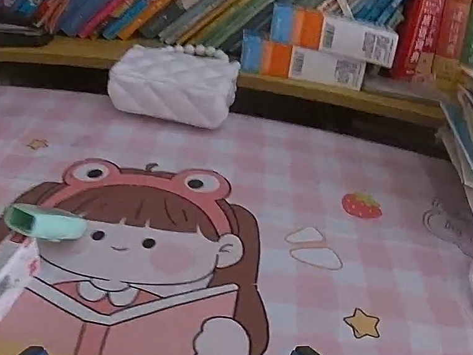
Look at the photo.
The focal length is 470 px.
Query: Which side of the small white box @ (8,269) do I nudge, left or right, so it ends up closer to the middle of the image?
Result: left
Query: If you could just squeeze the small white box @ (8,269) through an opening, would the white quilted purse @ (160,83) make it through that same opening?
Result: no
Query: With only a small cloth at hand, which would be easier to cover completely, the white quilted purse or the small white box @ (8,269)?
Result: the small white box
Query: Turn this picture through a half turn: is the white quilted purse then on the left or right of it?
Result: right
